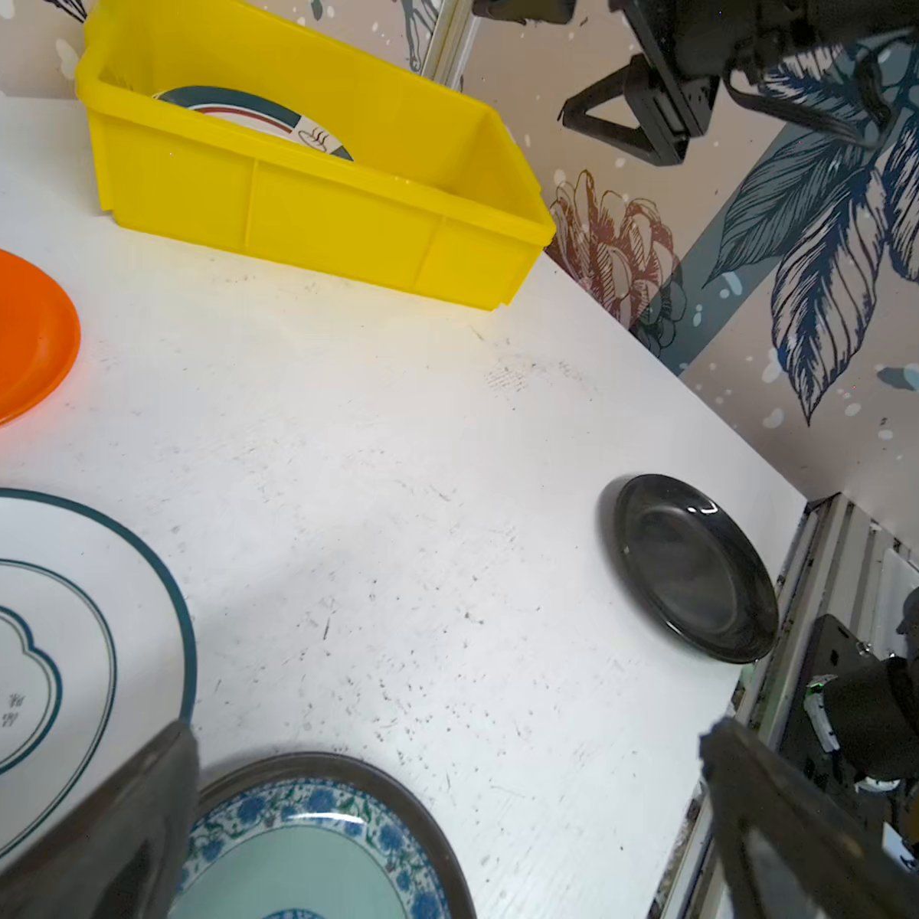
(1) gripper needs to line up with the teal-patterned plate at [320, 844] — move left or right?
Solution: left
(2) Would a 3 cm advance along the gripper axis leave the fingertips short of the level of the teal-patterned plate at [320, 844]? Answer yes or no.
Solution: yes
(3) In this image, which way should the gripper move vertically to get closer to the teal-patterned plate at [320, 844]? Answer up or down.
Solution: down
